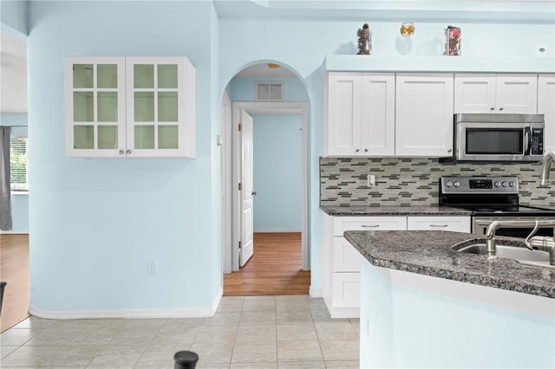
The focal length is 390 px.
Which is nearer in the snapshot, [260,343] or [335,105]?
[260,343]

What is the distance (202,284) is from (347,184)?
1623 millimetres

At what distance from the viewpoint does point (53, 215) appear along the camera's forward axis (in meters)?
3.23

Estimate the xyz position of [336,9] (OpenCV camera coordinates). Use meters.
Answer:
(0.52, -1.56, 3.46)

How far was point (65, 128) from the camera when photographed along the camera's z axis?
303cm

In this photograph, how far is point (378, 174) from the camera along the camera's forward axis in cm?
377

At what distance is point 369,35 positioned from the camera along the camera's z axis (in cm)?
348

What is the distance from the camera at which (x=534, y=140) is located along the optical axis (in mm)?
3389

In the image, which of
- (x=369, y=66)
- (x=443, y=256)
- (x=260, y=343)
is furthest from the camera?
(x=369, y=66)

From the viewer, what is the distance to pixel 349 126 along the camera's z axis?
342cm

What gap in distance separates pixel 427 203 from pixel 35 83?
11.9ft

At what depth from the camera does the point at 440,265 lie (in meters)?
1.34

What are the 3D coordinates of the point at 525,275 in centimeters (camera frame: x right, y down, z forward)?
(77, 28, 121)

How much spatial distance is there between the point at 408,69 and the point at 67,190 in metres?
3.06

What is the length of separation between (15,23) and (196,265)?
2.39m

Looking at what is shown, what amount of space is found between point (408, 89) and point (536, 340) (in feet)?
8.40

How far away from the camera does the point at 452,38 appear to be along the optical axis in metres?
3.50

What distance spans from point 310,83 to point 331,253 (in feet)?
5.26

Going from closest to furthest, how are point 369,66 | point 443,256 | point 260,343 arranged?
point 443,256
point 260,343
point 369,66

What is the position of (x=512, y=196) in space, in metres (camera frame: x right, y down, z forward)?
(2.27, 0.11, 3.76)

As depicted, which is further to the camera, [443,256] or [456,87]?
[456,87]

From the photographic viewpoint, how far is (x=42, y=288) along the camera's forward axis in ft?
10.7

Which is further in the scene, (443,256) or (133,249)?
(133,249)
